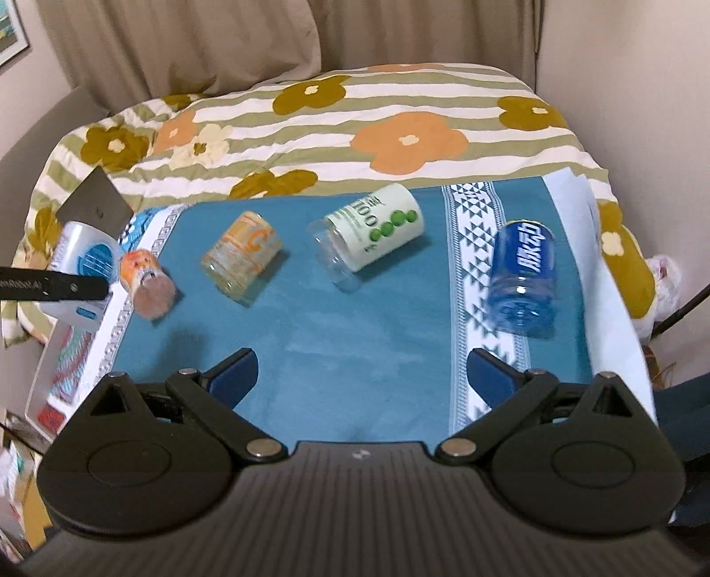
Tell me the distance from the viewpoint to the floral striped quilt @ <400, 129>. (in centimeters) Roughly is fine. Don't use digits. -> Eighty-two centimetres
The dark grey card @ <96, 207> is how far from the camera (centimeters)? Roughly is fine. Don't use digits. -> Sixty-nine centimetres
i need the depth for the blue cloth @ <355, 337>
(in centimeters) Roughly is fine. Don't use digits. -> Thirty centimetres
What's the range from the camera to the point at <408, 473> (centimeters)? Roughly is fine. Don't use digits. -> Five centimetres
